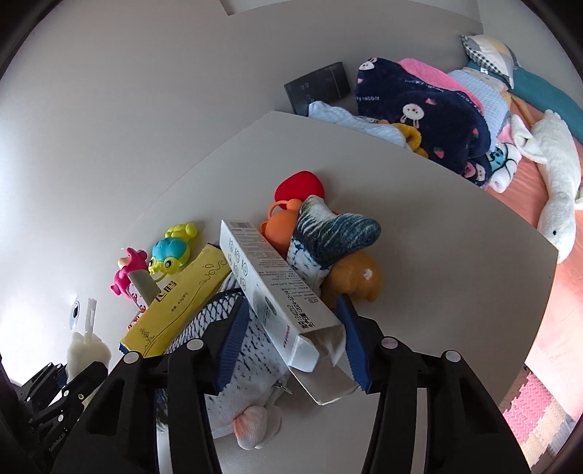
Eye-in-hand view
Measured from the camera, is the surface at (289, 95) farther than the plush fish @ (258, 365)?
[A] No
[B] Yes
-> [B] Yes
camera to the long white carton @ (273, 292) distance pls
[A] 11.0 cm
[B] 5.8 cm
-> [A] 11.0 cm
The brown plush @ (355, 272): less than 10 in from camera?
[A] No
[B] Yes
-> [B] Yes
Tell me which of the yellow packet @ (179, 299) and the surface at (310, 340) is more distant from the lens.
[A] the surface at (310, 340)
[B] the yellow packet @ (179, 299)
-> [B] the yellow packet @ (179, 299)
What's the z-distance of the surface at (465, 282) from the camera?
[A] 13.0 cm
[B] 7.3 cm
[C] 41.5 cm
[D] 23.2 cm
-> [A] 13.0 cm
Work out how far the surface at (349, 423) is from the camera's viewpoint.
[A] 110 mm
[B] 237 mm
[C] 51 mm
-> [A] 110 mm
